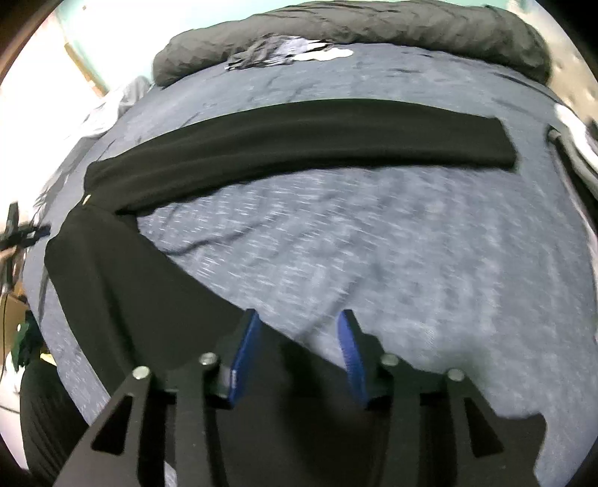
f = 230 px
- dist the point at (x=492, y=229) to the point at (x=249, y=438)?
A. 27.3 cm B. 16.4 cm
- A.
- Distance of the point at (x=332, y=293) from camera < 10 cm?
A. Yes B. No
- B.
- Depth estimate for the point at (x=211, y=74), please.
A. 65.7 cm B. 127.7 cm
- A.
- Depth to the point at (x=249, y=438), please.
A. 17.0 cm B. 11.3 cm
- B.
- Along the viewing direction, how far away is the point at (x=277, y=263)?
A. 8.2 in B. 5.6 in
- A.
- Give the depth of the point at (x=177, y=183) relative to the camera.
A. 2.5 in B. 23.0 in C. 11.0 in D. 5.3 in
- C.
